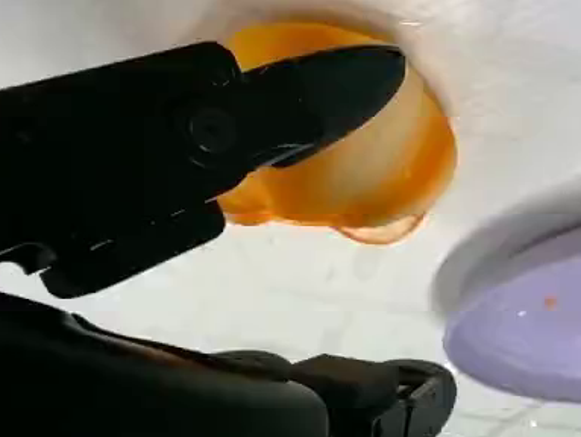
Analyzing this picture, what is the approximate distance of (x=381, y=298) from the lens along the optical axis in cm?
32.6

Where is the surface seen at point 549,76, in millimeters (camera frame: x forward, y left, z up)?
(190, -84, 46)

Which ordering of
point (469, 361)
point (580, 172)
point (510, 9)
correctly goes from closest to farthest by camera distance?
1. point (510, 9)
2. point (580, 172)
3. point (469, 361)

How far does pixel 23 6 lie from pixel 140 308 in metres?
0.211

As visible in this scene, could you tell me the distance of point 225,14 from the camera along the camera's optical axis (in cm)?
19.1

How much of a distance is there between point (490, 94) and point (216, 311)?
223mm

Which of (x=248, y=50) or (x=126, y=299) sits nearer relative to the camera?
(x=248, y=50)

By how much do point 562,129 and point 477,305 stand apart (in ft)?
0.332

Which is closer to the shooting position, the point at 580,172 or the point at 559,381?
the point at 580,172

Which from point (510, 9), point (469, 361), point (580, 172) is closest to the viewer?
point (510, 9)

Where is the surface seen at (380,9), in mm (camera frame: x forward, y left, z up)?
(181, -27, 62)

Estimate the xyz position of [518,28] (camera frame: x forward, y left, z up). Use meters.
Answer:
(0.178, -0.068, 0.057)

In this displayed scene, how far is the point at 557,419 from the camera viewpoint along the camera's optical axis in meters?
0.479

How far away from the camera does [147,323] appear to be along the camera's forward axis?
0.389m

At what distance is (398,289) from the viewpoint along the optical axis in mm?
314

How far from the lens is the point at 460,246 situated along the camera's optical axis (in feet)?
0.900

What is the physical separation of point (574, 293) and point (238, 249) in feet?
0.577

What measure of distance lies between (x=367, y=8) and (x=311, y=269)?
0.156 m

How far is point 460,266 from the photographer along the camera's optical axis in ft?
0.948

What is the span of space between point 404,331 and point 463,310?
0.085 metres

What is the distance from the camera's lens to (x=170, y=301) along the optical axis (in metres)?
0.357

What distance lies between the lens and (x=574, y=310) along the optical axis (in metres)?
0.314
